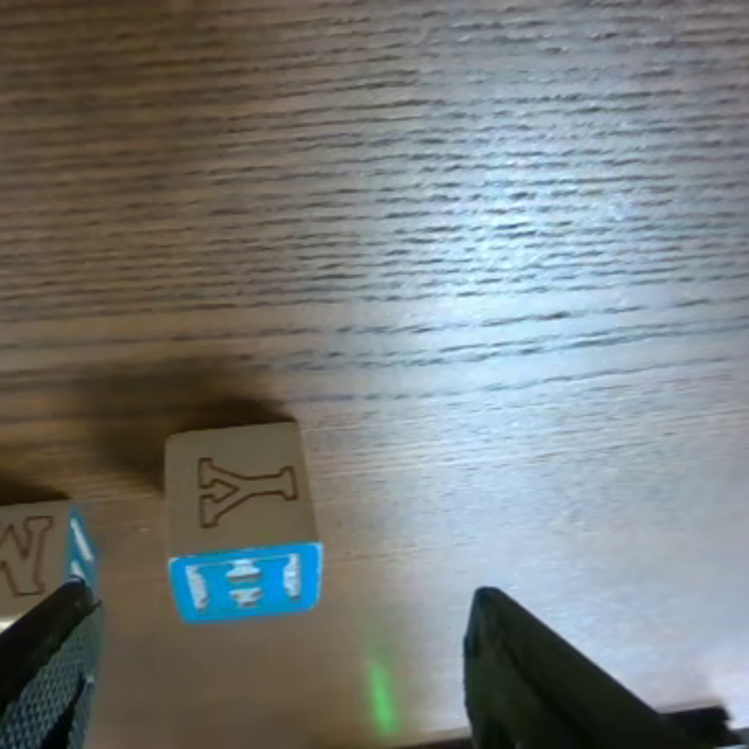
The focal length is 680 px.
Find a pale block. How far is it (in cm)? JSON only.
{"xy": [246, 550], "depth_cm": 12.5}
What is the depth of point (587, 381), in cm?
15.5
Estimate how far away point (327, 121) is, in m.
0.102
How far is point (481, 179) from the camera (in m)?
0.113
